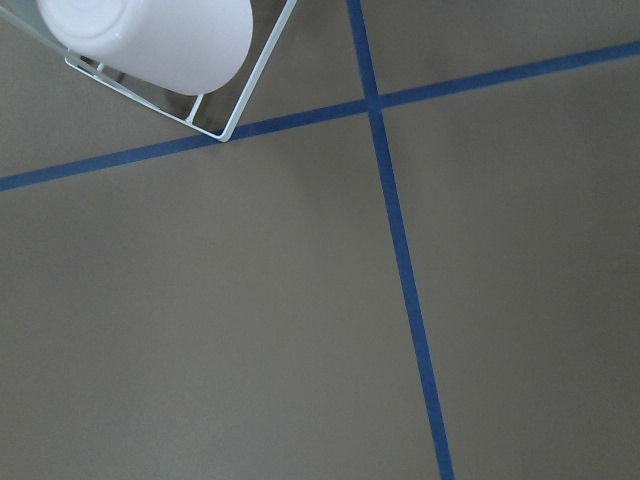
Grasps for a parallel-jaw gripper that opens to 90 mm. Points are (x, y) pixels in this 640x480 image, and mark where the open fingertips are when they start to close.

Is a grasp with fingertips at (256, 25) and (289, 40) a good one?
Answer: No

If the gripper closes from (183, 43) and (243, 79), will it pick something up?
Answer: No

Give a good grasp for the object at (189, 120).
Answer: [[237, 76], [267, 91]]

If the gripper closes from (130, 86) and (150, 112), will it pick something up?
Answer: No

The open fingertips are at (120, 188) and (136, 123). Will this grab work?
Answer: No

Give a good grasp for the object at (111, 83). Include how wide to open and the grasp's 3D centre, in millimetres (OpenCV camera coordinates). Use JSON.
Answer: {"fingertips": [[132, 115], [149, 84]], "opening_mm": 27, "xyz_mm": [-134, -107, 348]}

